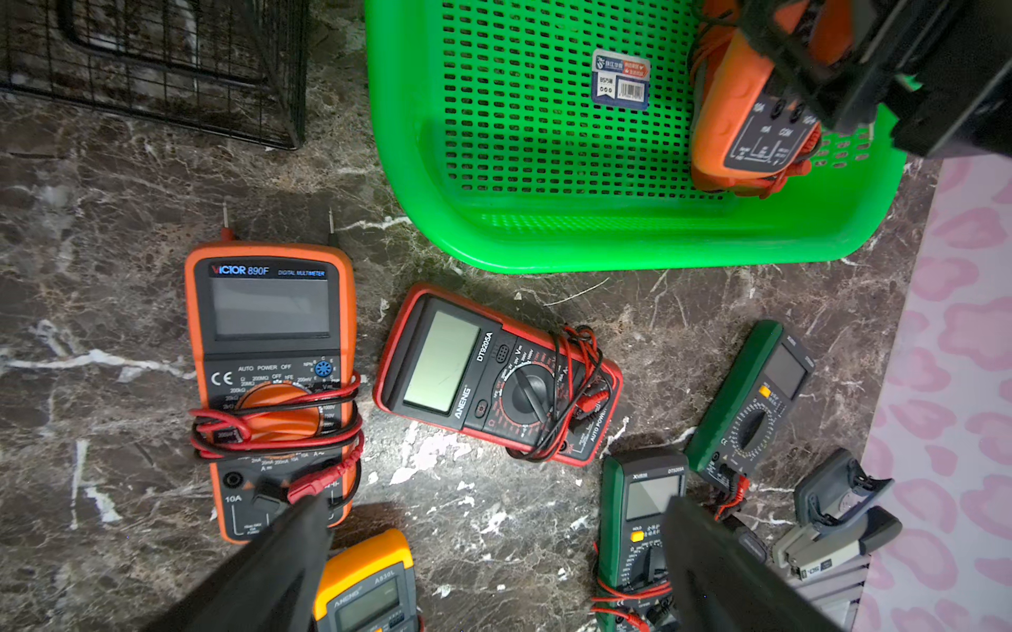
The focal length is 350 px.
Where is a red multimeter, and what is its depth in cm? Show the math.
Pixel: (476, 374)
Opposite edges: (483, 439), (515, 320)
Apparent size = √((515 − 483)² + (439 − 320)²) = 123 px
Real size ≈ 8.4 cm
Depth = focal length × real size / apparent size = 350 × 8.4 / 123 = 23.9 cm
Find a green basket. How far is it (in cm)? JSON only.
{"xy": [539, 180], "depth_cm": 26.9}
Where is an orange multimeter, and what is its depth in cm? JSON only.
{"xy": [275, 433], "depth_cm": 19.8}
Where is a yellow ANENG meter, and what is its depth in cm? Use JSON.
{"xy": [367, 584], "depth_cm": 24.3}
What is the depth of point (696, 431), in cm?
37.6
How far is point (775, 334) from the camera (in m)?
0.36
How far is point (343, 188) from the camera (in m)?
0.23
